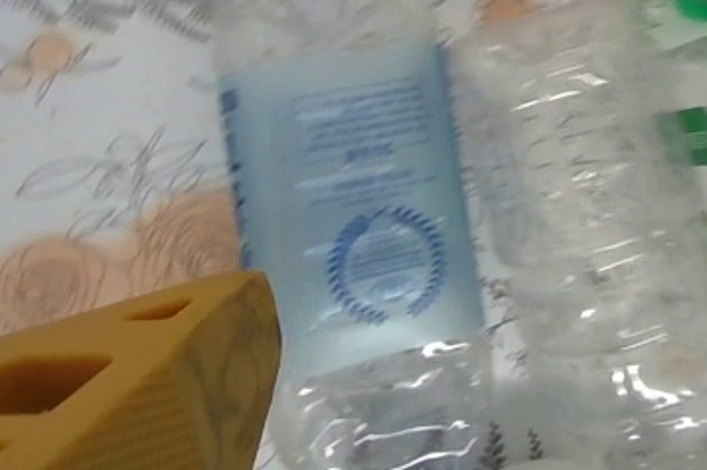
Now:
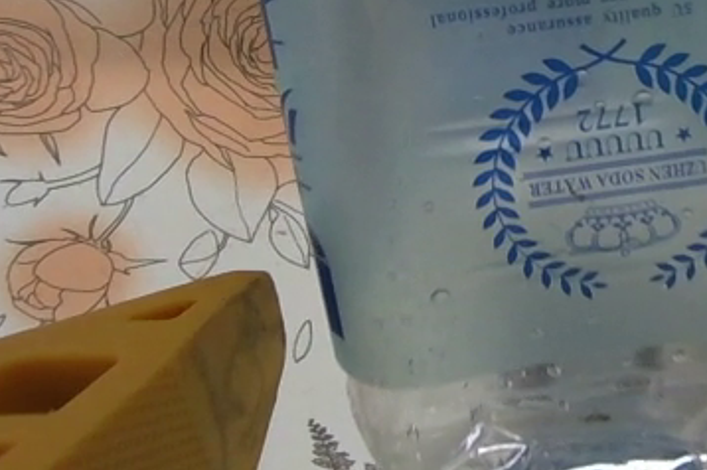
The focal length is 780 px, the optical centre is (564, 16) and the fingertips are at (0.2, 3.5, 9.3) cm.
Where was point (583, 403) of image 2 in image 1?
[383, 385]
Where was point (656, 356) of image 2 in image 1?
[413, 353]
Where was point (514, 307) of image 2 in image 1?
[347, 332]
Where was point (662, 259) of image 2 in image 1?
[411, 302]
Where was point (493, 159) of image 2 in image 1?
[336, 260]
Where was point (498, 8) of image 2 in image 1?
[337, 197]
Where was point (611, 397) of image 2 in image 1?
[396, 381]
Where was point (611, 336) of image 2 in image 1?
[392, 344]
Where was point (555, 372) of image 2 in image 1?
[368, 366]
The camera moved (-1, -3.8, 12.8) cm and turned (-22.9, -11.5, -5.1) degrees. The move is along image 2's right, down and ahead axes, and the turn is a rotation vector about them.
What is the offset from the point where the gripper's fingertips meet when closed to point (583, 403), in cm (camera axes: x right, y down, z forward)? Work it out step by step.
Match in image 1: (383, 385)
Lens distortion: small
Corrected for the turn = (383, 385) rotated by (22.9, 11.5, 5.1) degrees = (538, 35)
Parallax in y = 35 - 403 = -368 px
Pixels from centre = 35 - 16 = 19 px
Depth = (focal length × move down - pixels from centre × move ahead) / parallax = (780 × (-3.8) - 19 × 12.8) / (-368) = (-2964 - 243.2) / (-368) = -3207.2 / (-368) = 8.7 cm
Right of the camera = (x - centre x) × depth / focal length = (583 - 564) × 8.7 / 780 = 0.2 cm
Down from the camera = (y - centre y) × depth / focal length = (403 - 16) × 8.7 / 780 = 4.3 cm
From the fingertips = (right, down, depth) - fingertips = (0.2, 4.3, 8.7) - (0.2, 3.5, 9.3) = (0.0, 0.8, -0.6) cm
Would closing now pinch that exact spot? yes
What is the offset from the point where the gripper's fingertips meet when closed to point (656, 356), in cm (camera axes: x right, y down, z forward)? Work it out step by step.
Match in image 1: (413, 353)
Lens distortion: small
Corrected for the turn = (413, 353) rotated by (22.9, 11.5, 5.1) degrees = (566, 12)
Parallax in y = 12 - 356 = -344 px
Pixels from centre = 12 - 16 = -4 px
Depth = (focal length × move down - pixels from centre × move ahead) / parallax = (780 × (-3.8) - (-4) × 12.8) / (-344) = (-2964 - (-51.2)) / (-344) = -2912.8 / (-344) = 8.5 cm
Right of the camera = (x - centre x) × depth / focal length = (656 - 564) × 8.5 / 780 = 1.0 cm
Down from the camera = (y - centre y) × depth / focal length = (356 - 16) × 8.5 / 780 = 3.7 cm
From the fingertips = (right, down, depth) - fingertips = (1.0, 3.7, 8.5) - (0.2, 3.5, 9.3) = (0.8, 0.2, -0.8) cm
Would closing now pinch that exact spot? yes
